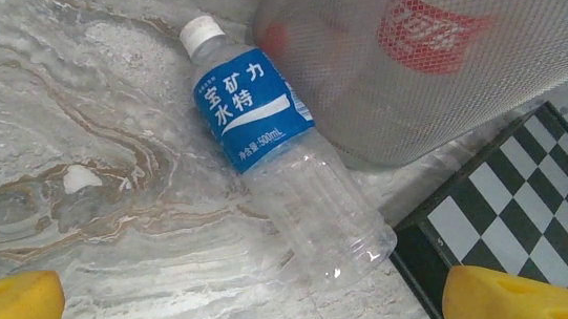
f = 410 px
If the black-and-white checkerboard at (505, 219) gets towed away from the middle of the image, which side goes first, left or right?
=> Right
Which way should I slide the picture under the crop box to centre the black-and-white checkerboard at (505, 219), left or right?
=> Left
